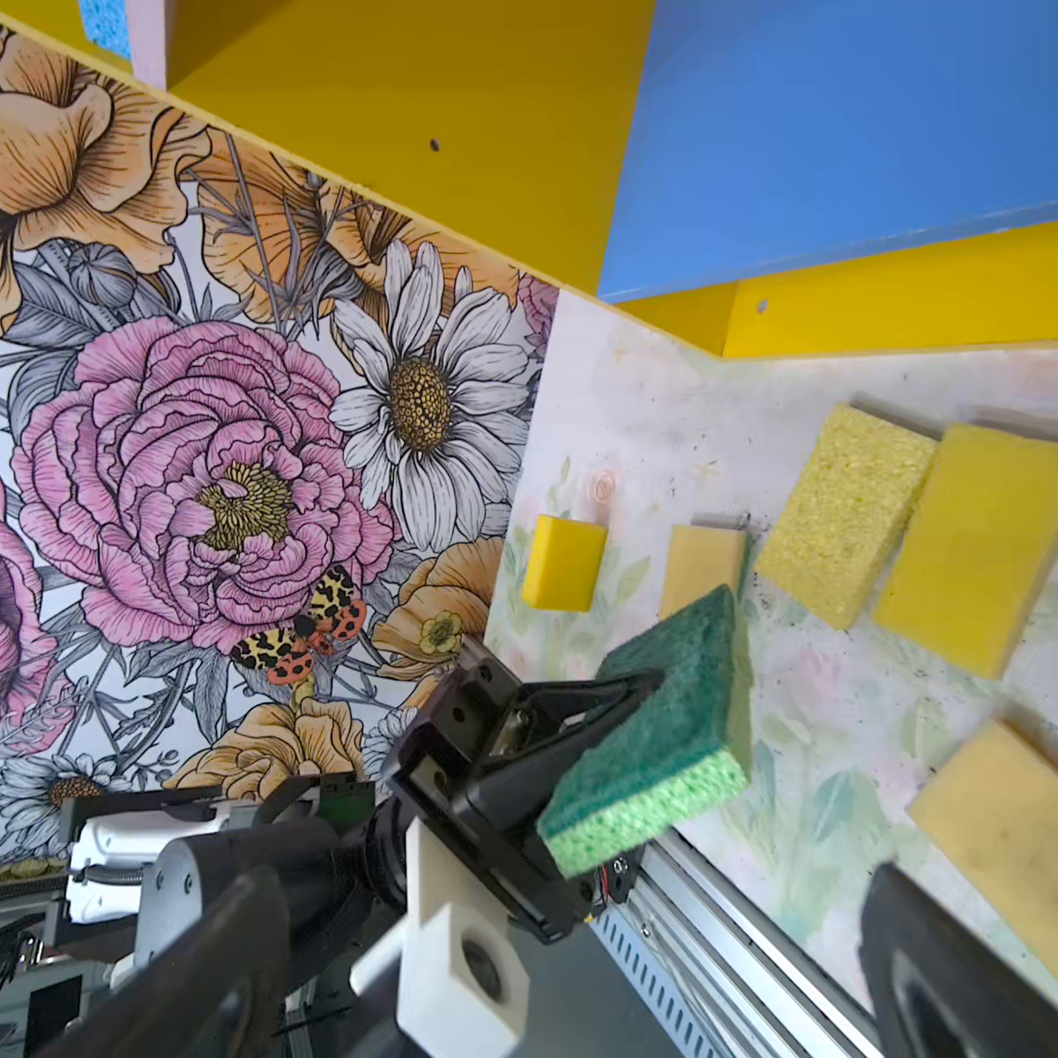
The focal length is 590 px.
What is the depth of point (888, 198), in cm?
24.8
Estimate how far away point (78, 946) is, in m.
0.387
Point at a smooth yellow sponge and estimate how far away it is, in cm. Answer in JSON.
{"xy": [567, 548], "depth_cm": 58.0}
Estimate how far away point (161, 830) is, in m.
0.420
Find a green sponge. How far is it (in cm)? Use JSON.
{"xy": [673, 762], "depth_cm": 17.1}
